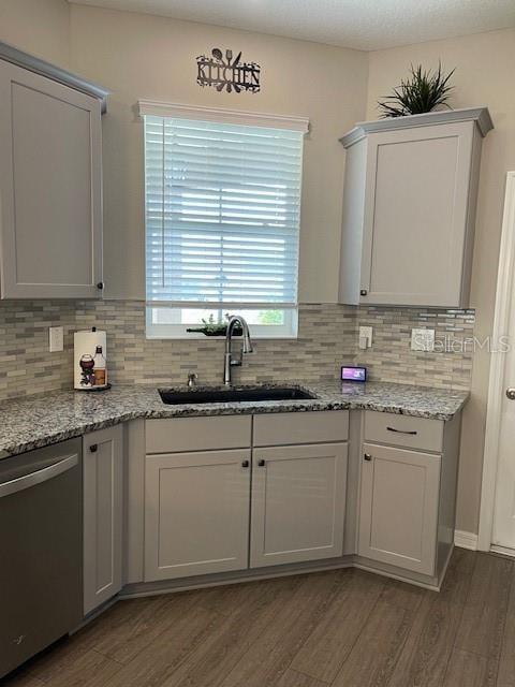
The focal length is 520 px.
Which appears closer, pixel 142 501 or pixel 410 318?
pixel 142 501

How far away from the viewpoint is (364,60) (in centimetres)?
309

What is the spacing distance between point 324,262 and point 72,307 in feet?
4.81

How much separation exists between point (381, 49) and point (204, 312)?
1.84 metres

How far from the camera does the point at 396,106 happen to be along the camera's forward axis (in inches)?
119

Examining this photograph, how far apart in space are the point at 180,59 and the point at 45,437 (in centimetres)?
209

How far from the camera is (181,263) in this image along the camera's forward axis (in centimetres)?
293

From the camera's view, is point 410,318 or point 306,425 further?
point 410,318

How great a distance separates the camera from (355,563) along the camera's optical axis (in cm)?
280

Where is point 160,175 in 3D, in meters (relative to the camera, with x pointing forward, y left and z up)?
(2.84, 0.53, 0.91)

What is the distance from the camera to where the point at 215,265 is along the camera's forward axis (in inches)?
118

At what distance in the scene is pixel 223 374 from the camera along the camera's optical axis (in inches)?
118

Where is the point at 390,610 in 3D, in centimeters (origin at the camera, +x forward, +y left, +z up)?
(242, -61, -123)

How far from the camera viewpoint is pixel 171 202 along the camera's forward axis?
9.43ft

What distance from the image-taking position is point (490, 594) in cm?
256

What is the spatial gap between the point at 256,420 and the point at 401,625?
3.60ft

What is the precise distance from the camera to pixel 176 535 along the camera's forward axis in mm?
2443

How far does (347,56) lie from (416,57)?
0.39 metres

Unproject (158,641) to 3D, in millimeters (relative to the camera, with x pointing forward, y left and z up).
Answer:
(2158, 408, -1224)

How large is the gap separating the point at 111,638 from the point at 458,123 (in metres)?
2.84
